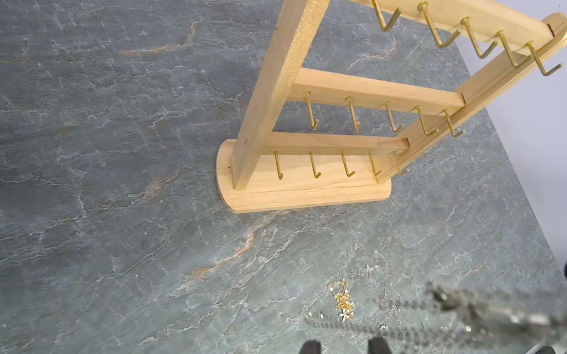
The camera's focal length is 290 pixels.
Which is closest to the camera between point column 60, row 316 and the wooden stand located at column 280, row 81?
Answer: The wooden stand located at column 280, row 81.
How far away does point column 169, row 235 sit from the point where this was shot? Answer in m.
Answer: Around 0.335 m.
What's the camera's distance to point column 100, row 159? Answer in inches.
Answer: Around 13.7 in.
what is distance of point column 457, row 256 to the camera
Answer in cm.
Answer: Around 43.5 cm.
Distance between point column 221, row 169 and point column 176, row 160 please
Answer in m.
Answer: Around 0.051 m.
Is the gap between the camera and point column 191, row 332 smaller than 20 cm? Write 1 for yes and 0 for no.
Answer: 0
